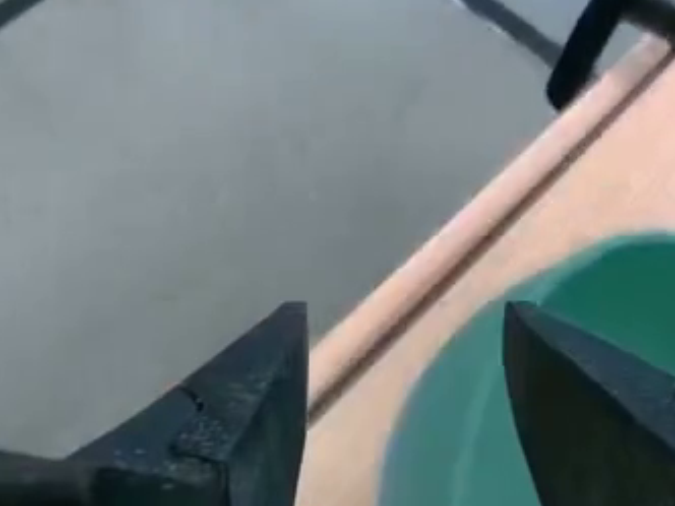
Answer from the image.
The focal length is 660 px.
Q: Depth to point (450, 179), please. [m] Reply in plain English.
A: From where the picture was taken, point (450, 179) is about 1.36 metres away.
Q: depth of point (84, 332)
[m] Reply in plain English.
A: The range from the camera to point (84, 332) is 1.23 metres.
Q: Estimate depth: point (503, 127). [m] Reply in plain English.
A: The z-distance from the camera to point (503, 127) is 1.41 metres.
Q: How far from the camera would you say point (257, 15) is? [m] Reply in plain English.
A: In this image, the depth of point (257, 15) is roughly 1.53 metres.
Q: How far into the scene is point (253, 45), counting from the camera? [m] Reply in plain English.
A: Point (253, 45) sits 1.50 metres from the camera.
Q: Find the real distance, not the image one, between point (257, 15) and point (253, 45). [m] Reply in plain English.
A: The estimated distance from point (253, 45) to point (257, 15) is 0.09 metres.
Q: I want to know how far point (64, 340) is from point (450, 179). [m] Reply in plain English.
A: Going straight from point (64, 340) to point (450, 179) covers 0.81 metres.
